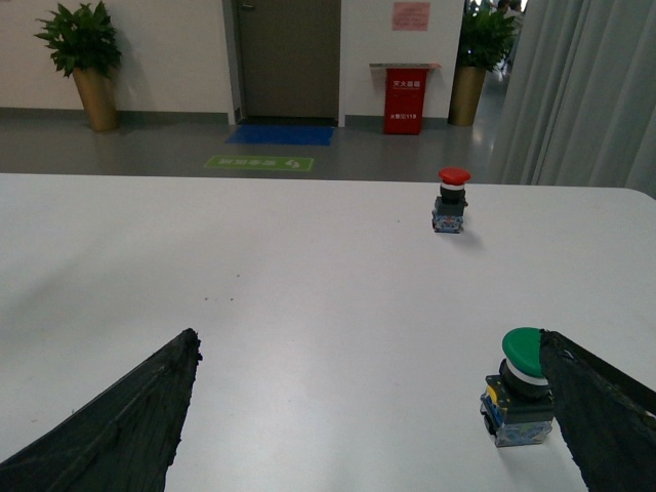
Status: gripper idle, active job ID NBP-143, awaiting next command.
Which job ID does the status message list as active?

NBP-143

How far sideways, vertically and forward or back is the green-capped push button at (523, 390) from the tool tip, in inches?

4 in to the right, 5 in down, 3 in forward

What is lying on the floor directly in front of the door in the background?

A blue mat

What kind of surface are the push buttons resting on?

A white tabletop

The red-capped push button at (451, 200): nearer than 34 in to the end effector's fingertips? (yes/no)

yes

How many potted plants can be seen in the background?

Two

